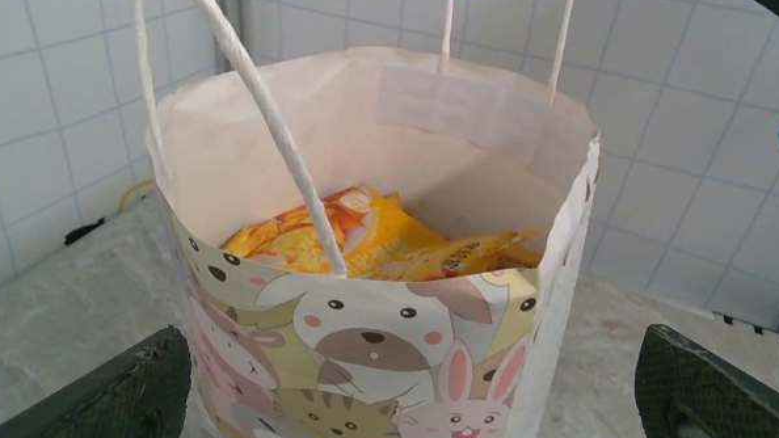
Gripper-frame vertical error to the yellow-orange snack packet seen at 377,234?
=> Down: 10 centimeters.
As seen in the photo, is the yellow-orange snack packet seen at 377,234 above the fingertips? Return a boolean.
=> True.
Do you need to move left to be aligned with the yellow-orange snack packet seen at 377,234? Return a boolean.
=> True
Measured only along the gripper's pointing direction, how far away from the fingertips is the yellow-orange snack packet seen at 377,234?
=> Approximately 19 centimeters.
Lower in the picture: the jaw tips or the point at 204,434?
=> The point at 204,434.
